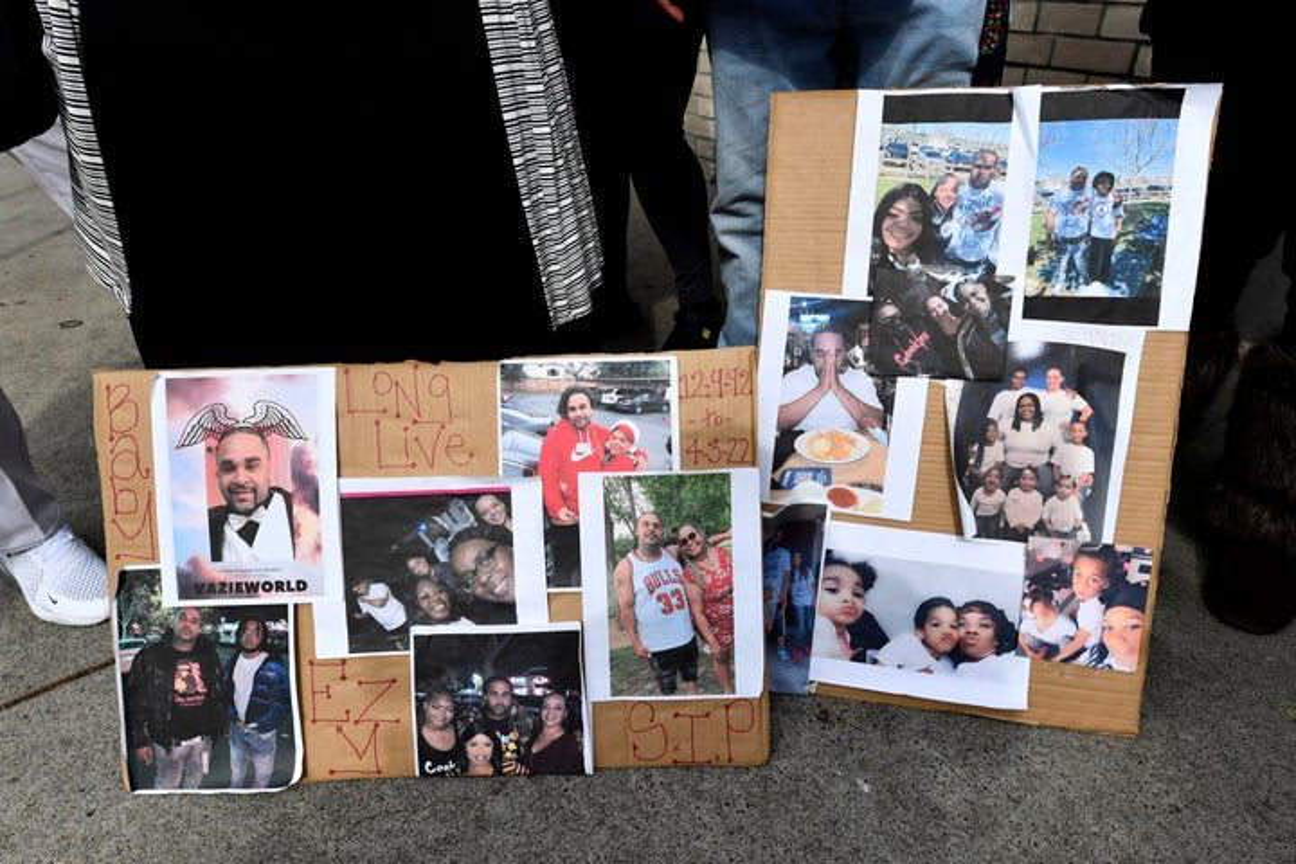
How far does the camera sit from the brown cardboard surface at <445, 445> (cm)? Round it. Use a full sentence.
As far as I can tell, the brown cardboard surface at <445, 445> is 133 centimetres from the camera.
How far away does pixel <456, 645> sit from the point where this was shot (cm)? Round it. Tell me briefly.
The camera sees pixel <456, 645> at a depth of 134 centimetres.
Tell me the distance from the camera to pixel <535, 643>. Measure in cm. Round it. Tell me briefly.
Pixel <535, 643> appears at a camera distance of 133 centimetres.
Give me the depth of pixel <1061, 560>. Measure in cm. Round it. Tell me briefly.
From the lens, pixel <1061, 560> is about 135 centimetres away.
How far from the camera would you say pixel <346, 153> is (cm)? Round it. Tell me briefly.
In camera coordinates, pixel <346, 153> has a depth of 126 centimetres.
